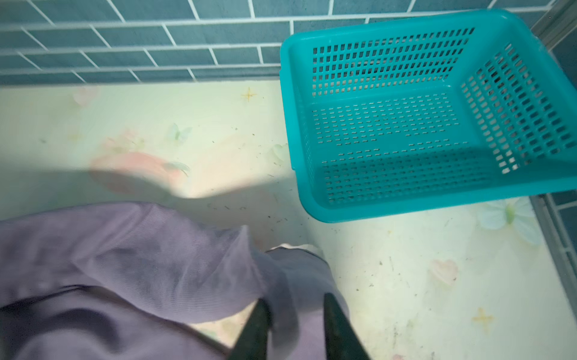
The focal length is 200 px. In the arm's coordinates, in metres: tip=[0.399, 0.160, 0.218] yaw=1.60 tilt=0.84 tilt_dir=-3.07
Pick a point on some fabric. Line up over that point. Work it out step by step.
Fabric: pixel (145, 266)
Going straight down, the gripper lands at: (297, 280)
Gap right in the picture ≈ -0.171 m
Gap up in the picture ≈ 0.018 m
Picture right, in the arm's axes = (cos(yaw), sin(yaw)) = (cos(1.60), sin(1.60)) = (-0.029, 1.000)
Picture up, in the arm's axes = (-sin(yaw), cos(yaw)) = (-1.000, -0.029)
Move = gap right × picture right + gap up × picture up = -0.171 × (-0.029, 1.000) + 0.018 × (-1.000, -0.029) = (-0.013, -0.172) m
New position = tip + move = (0.399, 0.160) + (-0.013, -0.172) = (0.386, -0.012) m
Length of the move = √((-0.013)² + (-0.172)²) = 0.172 m
Lined up already (within 0.02 m)? 0.172 ≥ 0.02, so no
